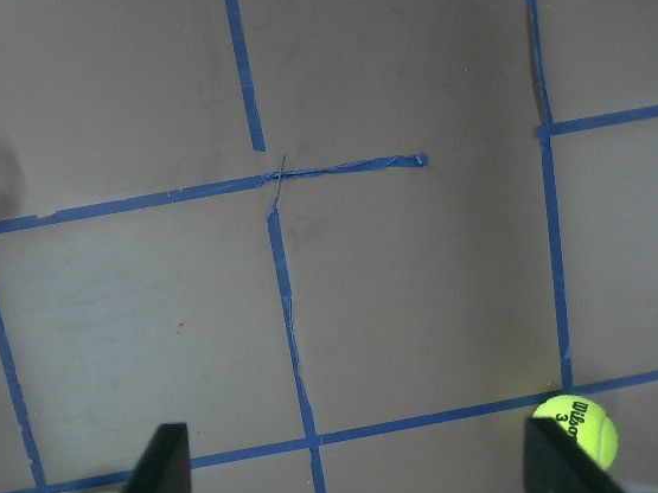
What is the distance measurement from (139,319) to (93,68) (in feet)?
0.682

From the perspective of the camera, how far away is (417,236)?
47.1cm

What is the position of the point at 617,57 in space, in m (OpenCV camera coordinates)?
(0.238, -0.156, 0.458)

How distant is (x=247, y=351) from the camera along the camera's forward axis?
0.476m

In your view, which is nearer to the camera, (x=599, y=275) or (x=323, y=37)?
(x=323, y=37)

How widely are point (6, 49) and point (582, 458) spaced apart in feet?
1.542

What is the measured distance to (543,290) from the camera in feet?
1.604

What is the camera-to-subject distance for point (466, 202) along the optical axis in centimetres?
46.9

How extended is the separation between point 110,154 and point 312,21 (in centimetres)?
19.4

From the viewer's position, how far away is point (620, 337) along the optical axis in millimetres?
503

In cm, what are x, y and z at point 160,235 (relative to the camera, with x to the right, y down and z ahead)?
(-14.0, -0.9, 45.3)

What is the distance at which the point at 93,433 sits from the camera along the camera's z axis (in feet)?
1.569

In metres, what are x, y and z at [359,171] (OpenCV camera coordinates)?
(0.025, -0.063, 0.457)

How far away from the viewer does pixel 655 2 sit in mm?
452

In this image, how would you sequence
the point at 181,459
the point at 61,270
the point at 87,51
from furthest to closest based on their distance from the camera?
the point at 61,270 > the point at 87,51 > the point at 181,459

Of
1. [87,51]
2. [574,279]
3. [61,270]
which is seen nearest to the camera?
[87,51]

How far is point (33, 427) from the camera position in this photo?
0.473 m

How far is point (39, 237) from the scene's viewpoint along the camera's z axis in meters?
0.445

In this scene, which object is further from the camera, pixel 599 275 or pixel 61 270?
pixel 599 275

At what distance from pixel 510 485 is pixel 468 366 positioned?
0.125 m

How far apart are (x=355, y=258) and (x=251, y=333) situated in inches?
4.31

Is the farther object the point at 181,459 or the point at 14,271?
the point at 14,271

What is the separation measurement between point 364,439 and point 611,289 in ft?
0.838
